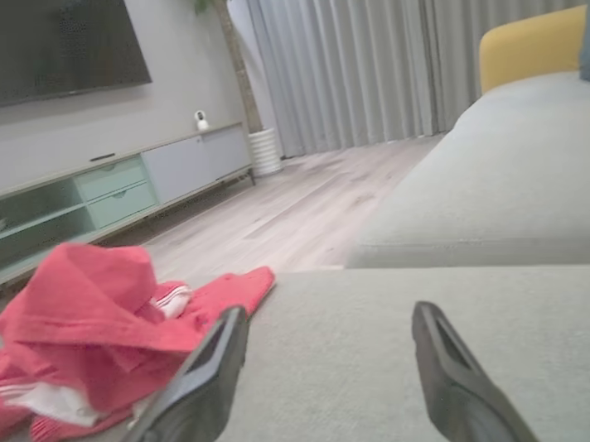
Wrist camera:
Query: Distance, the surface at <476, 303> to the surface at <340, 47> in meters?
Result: 3.83 metres
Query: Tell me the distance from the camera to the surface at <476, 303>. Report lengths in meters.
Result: 0.32 metres
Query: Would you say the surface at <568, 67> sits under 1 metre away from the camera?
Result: no
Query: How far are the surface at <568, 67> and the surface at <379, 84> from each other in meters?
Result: 1.68 metres
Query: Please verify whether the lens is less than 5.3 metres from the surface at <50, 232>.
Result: yes
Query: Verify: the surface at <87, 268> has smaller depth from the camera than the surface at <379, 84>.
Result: yes
